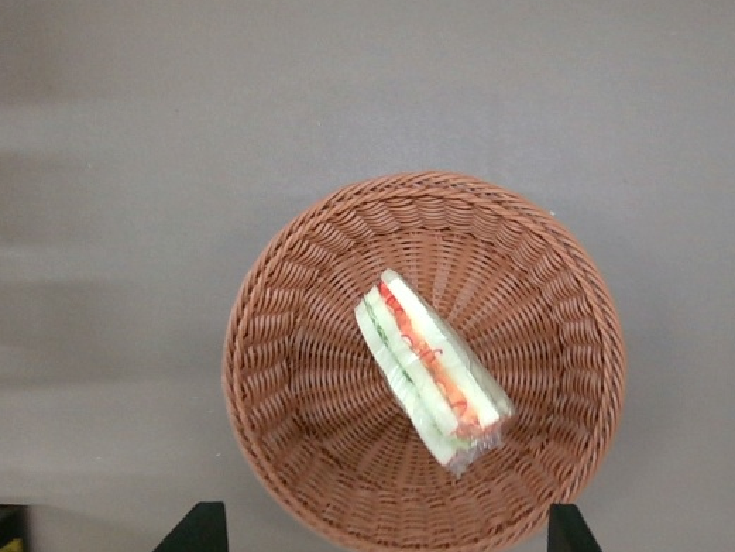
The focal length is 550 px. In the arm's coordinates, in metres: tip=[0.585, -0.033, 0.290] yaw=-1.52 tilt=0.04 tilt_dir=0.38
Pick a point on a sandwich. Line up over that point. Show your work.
Sandwich: at (432, 363)
Where the gripper would land: (415, 380)
Offset right in the image ≈ 0.011 m
Offset up in the image ≈ 0.010 m
Image right, in the arm's axes = (cos(yaw), sin(yaw)) = (cos(-1.52), sin(-1.52)) = (0.051, -0.999)
Image up, in the arm's axes = (-sin(yaw), cos(yaw)) = (0.999, 0.051)
Move = offset right * image right + offset up * image up = 0.011 * (0.051, -0.999) + 0.010 * (0.999, 0.051) = (0.011, -0.010) m
Goal = tip + move = (0.585, -0.033) + (0.011, -0.010) = (0.596, -0.043) m
Length of the move = sqrt(0.011^2 + (-0.010)^2) = 0.015 m
Already lined up (within 0.02 m)? 0.015 < 0.02, so yes
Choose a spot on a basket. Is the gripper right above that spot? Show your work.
Basket: at (304, 458)
Where the gripper would land: (415, 380)
Offset right in the image ≈ -0.094 m
Offset up in the image ≈ -0.080 m
Image right, in the arm's axes = (cos(yaw), sin(yaw)) = (cos(-1.52), sin(-1.52)) = (0.051, -0.999)
Image up, in the arm's axes = (-sin(yaw), cos(yaw)) = (0.999, 0.051)
Move = offset right * image right + offset up * image up = -0.094 * (0.051, -0.999) + (-0.080) * (0.999, 0.051) = (-0.085, 0.090) m
Goal = tip + move = (0.585, -0.033) + (-0.085, 0.090) = (0.500, 0.057) m
Length of the move = sqrt((-0.085)^2 + 0.090^2) = 0.124 m
Lined up (within 0.02 m)? 0.124 >= 0.02, so no
